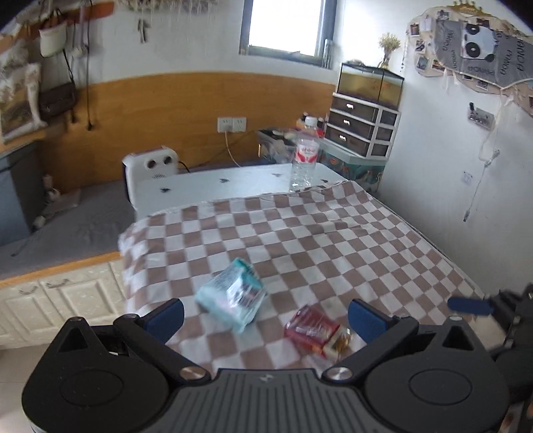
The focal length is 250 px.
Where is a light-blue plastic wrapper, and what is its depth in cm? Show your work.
Position in the image: (234, 295)
Edges: (215, 316), (254, 270)
Size in the image = sqrt((254 - 215)**2 + (316 - 270)**2) = 60 px
True size ~ 8.8 cm
Depth = focal length * true size / size in the image = 250 * 8.8 / 60 = 36.7 cm
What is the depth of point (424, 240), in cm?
57.0
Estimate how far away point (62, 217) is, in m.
0.828
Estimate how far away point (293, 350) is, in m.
0.316
